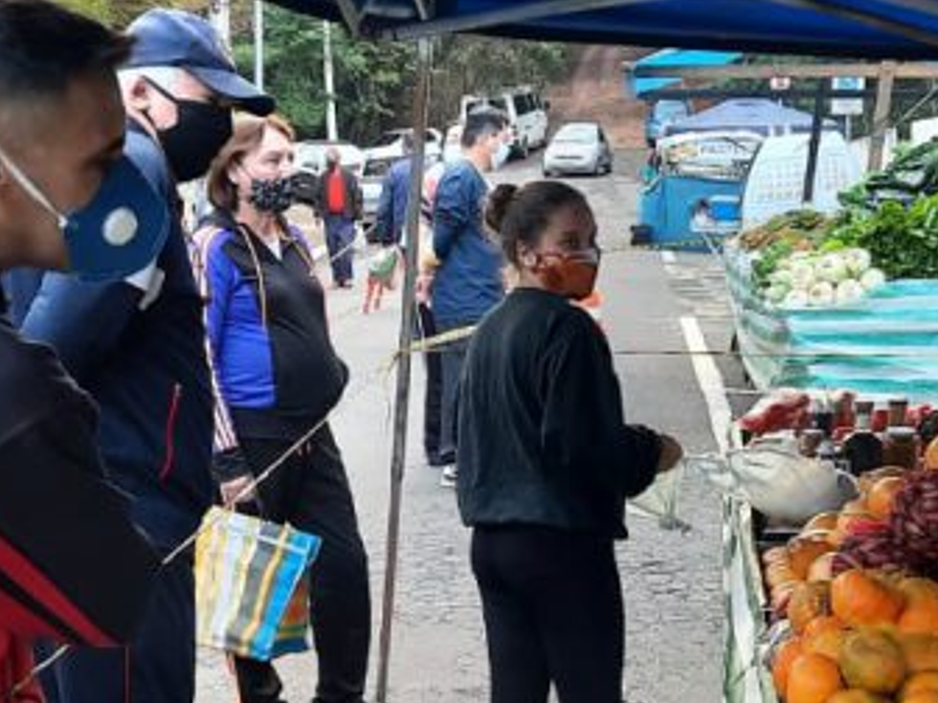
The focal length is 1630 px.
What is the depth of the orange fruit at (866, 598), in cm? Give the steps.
Endpoints: (830, 598), (903, 598)
Real size ≈ 15.6 cm
Apparent size = 903 - 830 = 73 px
Distance from the camera = focal length * real size / apparent size = 1630 * 15.6 / 73 = 348.3 cm
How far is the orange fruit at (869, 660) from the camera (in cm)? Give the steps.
Endpoints: (838, 660), (907, 660)
Real size ≈ 13.3 cm
Apparent size = 907 - 838 = 69 px
Distance from the camera = focal length * real size / apparent size = 1630 * 13.3 / 69 = 314.2 cm
